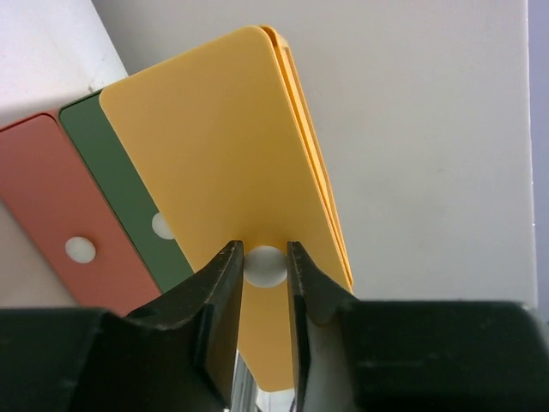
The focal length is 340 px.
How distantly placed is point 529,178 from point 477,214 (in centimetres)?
10.1

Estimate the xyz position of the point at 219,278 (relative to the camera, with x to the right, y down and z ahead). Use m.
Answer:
(-0.017, 0.020, 0.099)

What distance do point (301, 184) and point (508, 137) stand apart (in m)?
0.559

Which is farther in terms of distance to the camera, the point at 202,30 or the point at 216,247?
the point at 202,30

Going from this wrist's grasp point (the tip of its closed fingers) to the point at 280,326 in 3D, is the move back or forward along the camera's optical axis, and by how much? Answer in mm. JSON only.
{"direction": "forward", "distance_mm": 27}

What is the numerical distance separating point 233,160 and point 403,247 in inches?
23.46

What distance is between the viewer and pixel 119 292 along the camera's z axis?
10.76 inches

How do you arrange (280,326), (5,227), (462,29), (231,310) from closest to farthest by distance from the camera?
1. (231,310)
2. (280,326)
3. (5,227)
4. (462,29)

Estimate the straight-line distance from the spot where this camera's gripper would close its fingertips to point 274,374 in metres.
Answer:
0.090

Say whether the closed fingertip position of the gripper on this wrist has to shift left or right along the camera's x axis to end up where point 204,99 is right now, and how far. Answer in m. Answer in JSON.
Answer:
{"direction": "left", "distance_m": 0.022}

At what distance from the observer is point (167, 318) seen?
0.222 ft

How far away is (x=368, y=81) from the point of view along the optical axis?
52.8cm

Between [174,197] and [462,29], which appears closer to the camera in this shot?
[174,197]

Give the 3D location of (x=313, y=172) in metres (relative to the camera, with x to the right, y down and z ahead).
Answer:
(0.015, -0.016, 0.141)

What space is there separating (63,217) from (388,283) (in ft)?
2.039

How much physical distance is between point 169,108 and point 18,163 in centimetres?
17.3

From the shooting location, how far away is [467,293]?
70.4 centimetres

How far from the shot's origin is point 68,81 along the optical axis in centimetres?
34.3

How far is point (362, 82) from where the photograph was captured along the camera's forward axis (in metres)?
0.530

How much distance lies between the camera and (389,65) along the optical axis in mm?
515

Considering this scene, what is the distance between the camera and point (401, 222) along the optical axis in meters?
0.637

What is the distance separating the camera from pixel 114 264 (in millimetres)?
262

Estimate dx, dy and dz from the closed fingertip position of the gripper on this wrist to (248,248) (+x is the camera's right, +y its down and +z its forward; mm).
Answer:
(-7, 1, 6)

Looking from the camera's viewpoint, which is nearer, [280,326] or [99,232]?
[280,326]

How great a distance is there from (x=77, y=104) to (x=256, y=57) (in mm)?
151

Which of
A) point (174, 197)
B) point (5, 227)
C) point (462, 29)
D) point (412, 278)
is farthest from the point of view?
point (412, 278)

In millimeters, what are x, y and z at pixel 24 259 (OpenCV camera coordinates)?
(-185, 36, 243)
